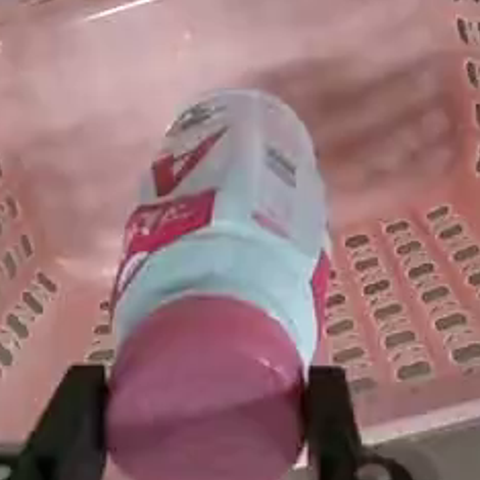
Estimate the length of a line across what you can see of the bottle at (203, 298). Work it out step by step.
Actual span ≈ 4.4 cm
Edge pixels: (116, 285), (318, 316)
Apparent span = √((318 − 116)² + (316 − 285)²) = 204 px
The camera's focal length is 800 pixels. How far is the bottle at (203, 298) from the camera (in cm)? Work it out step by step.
Depth = focal length × actual span / apparent span = 800 × 4.4 / 204 = 17.3 cm
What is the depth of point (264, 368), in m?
0.139
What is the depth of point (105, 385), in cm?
14.6
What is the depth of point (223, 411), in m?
0.139
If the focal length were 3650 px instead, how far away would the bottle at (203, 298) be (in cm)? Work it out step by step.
Depth = focal length × actual span / apparent span = 3650 × 4.4 / 204 = 78.7 cm
